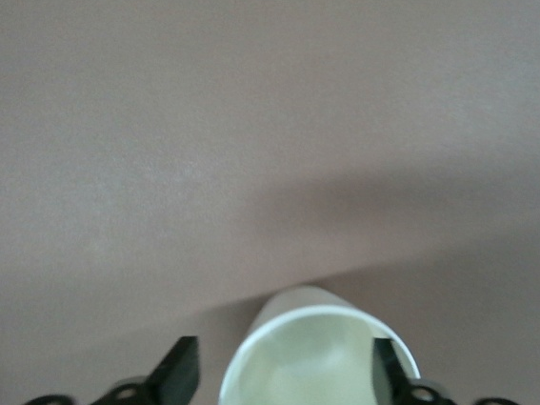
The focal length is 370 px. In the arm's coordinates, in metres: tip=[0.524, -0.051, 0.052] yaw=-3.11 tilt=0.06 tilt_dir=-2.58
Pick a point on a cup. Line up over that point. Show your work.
Cup: at (297, 391)
Where the gripper would land: (285, 327)
Offset right in the image ~ 0.006 m
Offset up in the image ~ -0.027 m
Image right, in the arm's axes = (cos(yaw), sin(yaw)) = (cos(-3.11), sin(-3.11)) = (-1.000, -0.032)
Image up, in the arm's axes = (-sin(yaw), cos(yaw)) = (0.032, -1.000)
Move = offset right * image right + offset up * image up = 0.006 * (-1.000, -0.032) + (-0.027) * (0.032, -1.000) = (-0.007, 0.027) m
New position = tip + move = (0.524, -0.051) + (-0.007, 0.027) = (0.517, -0.024) m
Length of the move = sqrt((-0.007)**2 + 0.027**2) = 0.028 m
Already lined up (within 0.02 m)? 0.028 >= 0.02, so no
